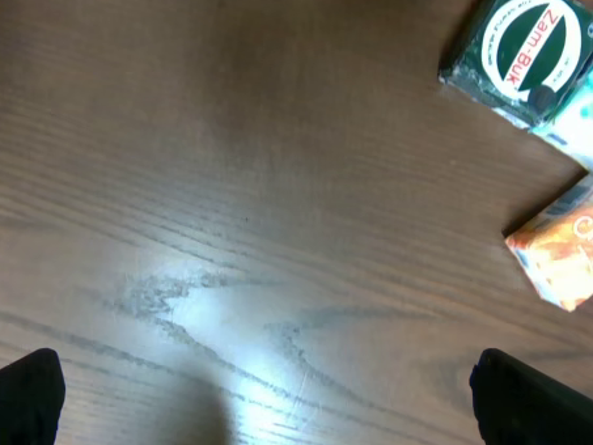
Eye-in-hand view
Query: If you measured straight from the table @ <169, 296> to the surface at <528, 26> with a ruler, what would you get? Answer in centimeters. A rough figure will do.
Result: 25 centimeters.
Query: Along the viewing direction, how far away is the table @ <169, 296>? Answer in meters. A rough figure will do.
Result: 0.26 meters.
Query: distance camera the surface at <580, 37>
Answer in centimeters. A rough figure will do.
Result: 24 centimeters.
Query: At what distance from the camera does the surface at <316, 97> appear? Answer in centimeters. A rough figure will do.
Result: 25 centimeters.
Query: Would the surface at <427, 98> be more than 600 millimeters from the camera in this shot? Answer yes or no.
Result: No.
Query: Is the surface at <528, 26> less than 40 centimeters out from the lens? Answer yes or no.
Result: Yes.
